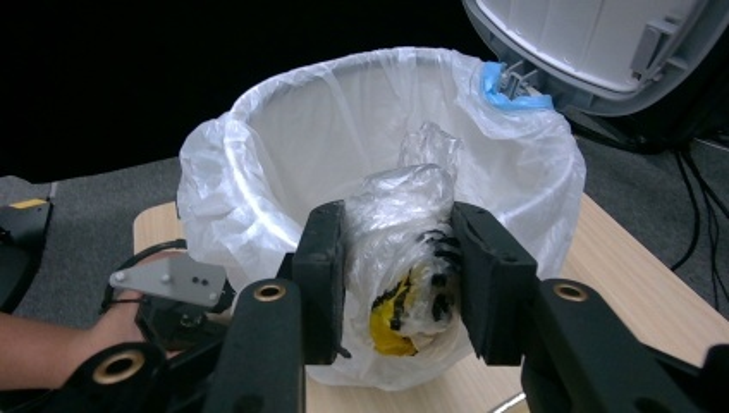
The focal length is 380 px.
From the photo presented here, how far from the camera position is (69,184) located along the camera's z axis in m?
1.36

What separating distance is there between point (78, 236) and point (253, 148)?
1300 millimetres

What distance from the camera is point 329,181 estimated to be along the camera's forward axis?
372mm

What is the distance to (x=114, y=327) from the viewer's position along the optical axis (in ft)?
0.94

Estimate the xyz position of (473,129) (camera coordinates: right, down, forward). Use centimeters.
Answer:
(8.4, -5.8, 28.6)

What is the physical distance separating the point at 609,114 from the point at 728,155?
6.322ft

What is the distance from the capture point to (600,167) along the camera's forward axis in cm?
148.7

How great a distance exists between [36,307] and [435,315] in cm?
135.9

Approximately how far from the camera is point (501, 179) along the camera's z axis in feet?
0.93

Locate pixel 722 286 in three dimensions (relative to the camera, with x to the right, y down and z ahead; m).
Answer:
(1.107, 0.248, 1.147)

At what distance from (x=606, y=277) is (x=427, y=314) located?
1.482 feet

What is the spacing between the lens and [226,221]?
198mm

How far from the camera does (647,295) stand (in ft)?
1.41

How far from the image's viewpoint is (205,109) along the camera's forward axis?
50.14 inches

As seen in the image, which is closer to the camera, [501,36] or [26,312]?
[501,36]

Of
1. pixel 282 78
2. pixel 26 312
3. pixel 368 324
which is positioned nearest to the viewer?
pixel 368 324

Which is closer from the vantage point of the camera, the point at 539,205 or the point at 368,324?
the point at 368,324

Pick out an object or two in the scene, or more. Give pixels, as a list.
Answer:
- crumpled clear wrapper (411, 257)
